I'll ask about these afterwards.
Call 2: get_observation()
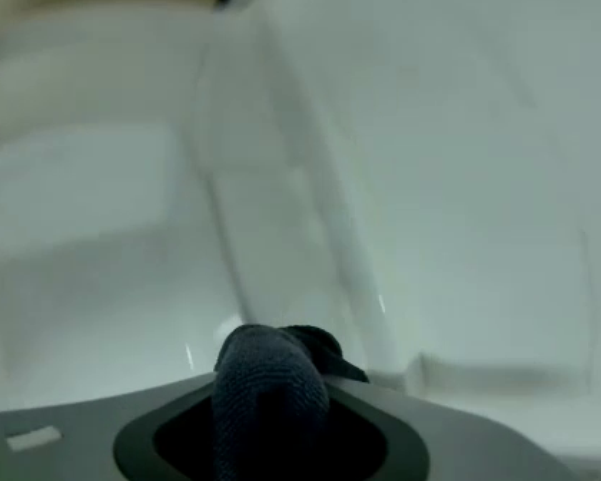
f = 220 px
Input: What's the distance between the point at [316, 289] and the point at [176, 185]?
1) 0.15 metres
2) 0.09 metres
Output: 1)
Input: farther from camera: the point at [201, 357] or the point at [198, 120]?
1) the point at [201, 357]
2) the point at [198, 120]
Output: 2)
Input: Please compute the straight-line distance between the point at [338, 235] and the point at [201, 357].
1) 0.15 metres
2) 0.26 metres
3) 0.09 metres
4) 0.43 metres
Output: 1)
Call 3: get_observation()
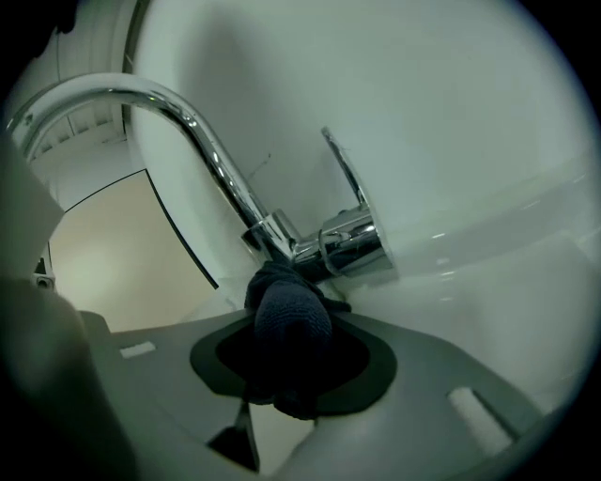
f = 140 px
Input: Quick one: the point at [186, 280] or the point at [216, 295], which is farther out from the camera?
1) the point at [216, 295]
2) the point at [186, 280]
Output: 2)
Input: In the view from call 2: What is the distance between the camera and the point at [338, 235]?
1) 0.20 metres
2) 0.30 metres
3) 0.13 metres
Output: 1)
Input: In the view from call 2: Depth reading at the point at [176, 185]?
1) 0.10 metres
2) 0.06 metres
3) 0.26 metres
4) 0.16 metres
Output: 4)
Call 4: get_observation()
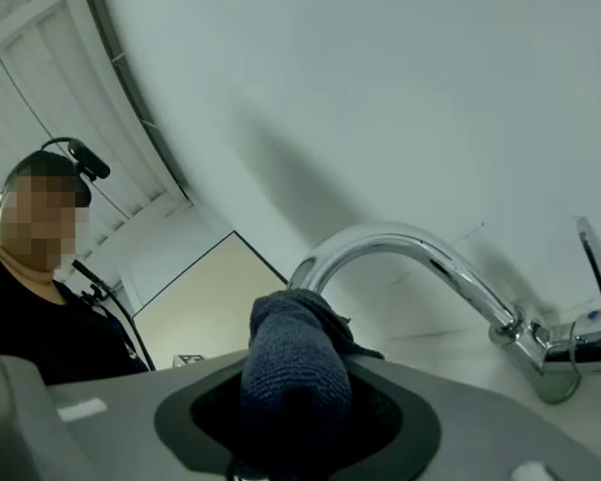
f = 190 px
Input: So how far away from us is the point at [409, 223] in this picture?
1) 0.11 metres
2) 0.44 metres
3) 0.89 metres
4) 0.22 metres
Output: 4)
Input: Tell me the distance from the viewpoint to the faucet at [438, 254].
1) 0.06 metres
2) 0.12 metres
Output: 2)
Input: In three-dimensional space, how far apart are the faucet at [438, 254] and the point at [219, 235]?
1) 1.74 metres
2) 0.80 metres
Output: 1)
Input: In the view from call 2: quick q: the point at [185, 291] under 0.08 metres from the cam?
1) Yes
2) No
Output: 2)
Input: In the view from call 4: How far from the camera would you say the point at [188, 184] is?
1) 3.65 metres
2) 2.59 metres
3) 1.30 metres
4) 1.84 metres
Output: 4)
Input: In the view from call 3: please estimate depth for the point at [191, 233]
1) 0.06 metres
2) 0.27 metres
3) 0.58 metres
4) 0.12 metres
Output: 3)
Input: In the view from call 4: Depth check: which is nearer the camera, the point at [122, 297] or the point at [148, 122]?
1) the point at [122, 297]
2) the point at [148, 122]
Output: 2)
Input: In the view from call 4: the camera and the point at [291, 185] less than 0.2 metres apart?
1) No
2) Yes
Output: 1)
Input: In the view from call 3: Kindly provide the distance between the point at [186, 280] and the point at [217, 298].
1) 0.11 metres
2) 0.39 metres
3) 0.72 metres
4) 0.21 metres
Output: 2)
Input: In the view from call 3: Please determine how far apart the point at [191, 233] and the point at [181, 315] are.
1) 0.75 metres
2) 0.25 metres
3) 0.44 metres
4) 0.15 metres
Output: 3)
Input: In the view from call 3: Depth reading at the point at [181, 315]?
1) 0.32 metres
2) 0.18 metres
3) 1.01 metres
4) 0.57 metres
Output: 4)
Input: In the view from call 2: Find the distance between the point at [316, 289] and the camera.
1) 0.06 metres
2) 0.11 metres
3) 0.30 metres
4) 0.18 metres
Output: 4)
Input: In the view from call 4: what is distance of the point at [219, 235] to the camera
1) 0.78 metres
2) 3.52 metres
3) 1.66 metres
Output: 3)
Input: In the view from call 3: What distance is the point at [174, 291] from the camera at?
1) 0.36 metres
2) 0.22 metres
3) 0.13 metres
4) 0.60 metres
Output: 4)
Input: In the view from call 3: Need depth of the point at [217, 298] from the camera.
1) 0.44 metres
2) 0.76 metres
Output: 1)
